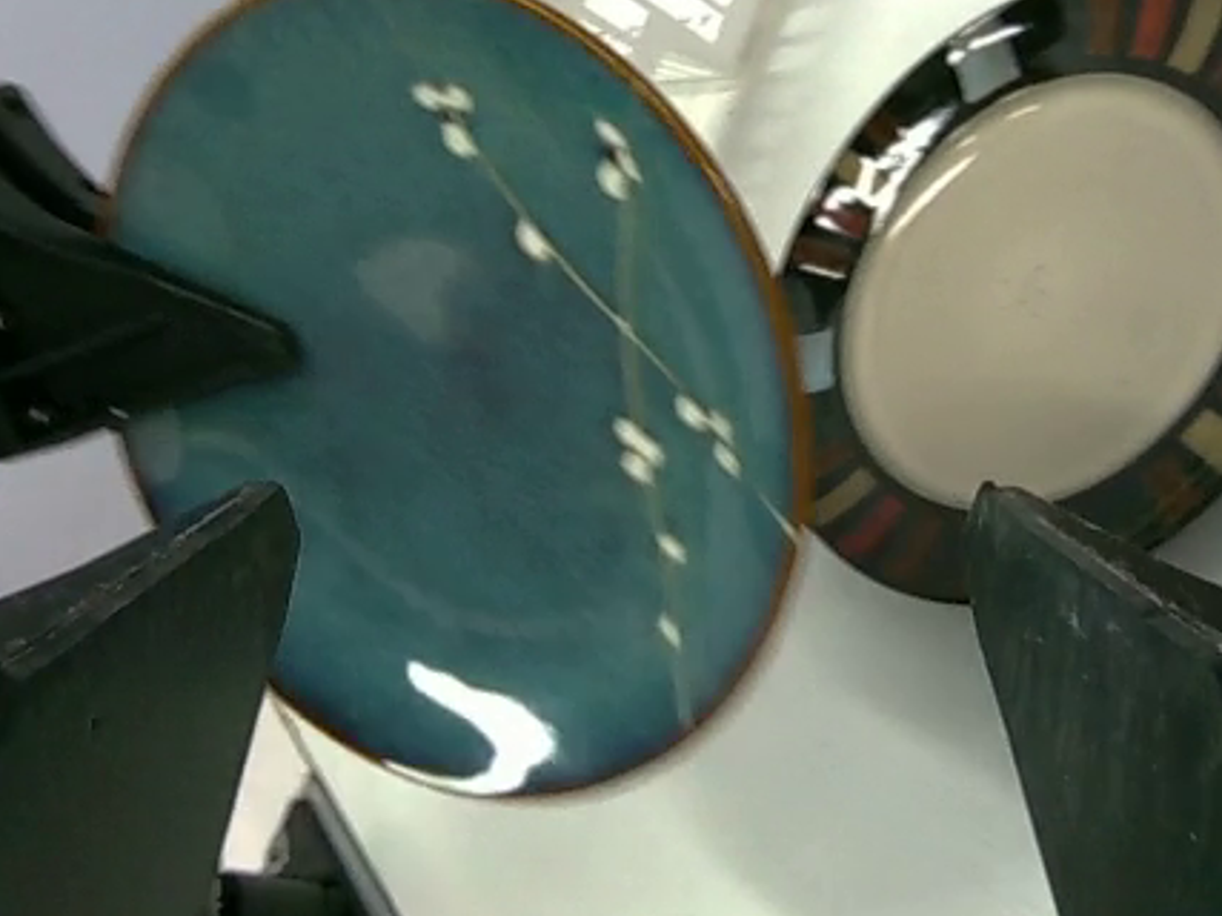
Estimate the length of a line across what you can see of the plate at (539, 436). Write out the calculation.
Real span: about 20.5 cm
Edge pixels: (209, 26), (705, 720)
Span in the image = sqrt((705 - 209)^2 + (720 - 26)^2) = 853 px
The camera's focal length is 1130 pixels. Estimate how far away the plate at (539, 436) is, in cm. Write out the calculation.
Distance = focal length * real span / span in the image = 1130 * 20.5 / 853 = 27.2 cm
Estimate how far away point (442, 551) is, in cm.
29.0
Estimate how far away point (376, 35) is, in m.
0.261
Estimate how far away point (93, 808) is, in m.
0.096
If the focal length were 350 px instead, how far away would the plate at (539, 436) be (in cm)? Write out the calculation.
Distance = focal length * real span / span in the image = 350 * 20.5 / 853 = 8.4 cm
